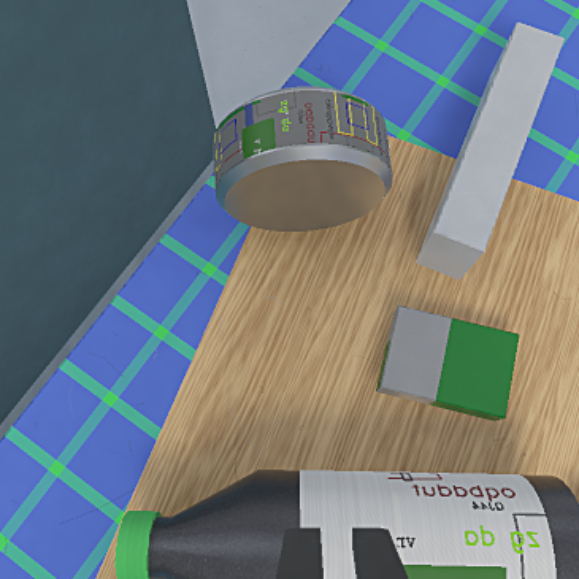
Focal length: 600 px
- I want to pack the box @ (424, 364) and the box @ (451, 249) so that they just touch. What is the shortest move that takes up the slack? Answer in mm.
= 27
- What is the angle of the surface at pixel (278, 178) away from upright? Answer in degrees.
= 0
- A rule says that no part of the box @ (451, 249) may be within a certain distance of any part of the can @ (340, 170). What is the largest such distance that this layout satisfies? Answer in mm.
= 26
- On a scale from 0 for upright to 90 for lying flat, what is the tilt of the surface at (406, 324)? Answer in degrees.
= 90
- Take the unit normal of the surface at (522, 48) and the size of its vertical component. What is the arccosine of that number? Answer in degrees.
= 0
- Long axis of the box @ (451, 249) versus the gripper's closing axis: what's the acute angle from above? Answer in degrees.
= 66
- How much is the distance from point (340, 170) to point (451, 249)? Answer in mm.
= 71
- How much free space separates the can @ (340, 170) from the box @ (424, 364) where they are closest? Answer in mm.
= 50
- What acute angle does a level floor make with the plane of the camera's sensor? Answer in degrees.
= 17
